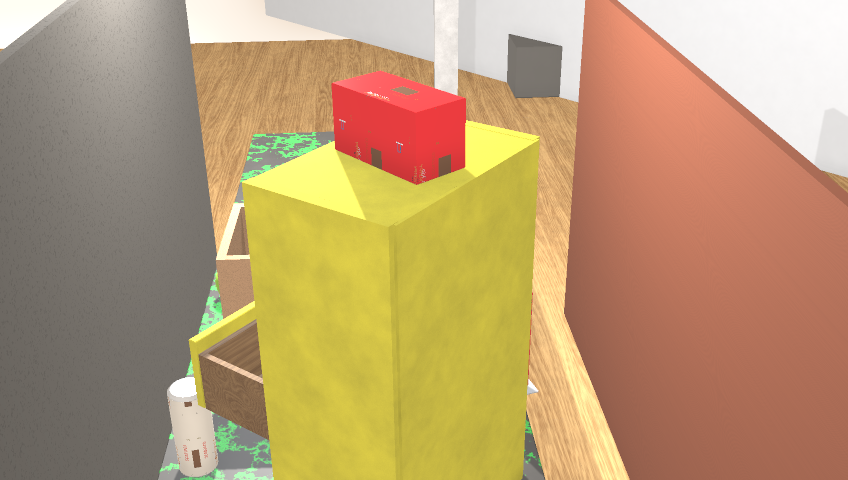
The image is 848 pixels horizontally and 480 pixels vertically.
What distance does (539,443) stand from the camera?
2258 mm

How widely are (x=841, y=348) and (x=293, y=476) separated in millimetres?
690

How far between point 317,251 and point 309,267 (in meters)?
0.03

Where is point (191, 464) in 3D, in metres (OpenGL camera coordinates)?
(-0.313, -0.303, -1.239)

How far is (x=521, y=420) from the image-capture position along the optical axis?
1193 mm

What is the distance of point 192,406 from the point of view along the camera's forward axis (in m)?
1.20

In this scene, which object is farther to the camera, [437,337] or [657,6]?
[657,6]

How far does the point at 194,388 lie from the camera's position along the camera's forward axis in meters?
1.21

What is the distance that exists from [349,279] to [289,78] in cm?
430.0

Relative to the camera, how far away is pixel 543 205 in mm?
3511

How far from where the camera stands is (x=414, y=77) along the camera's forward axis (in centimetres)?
502.9

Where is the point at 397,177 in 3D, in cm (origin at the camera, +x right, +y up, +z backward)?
(-2.7, 6.4, -93.4)

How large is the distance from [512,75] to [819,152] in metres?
1.59

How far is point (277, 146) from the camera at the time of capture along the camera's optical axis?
2.38 metres

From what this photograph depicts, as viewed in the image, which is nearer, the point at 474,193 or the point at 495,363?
the point at 474,193

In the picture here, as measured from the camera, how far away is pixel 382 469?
3.179ft
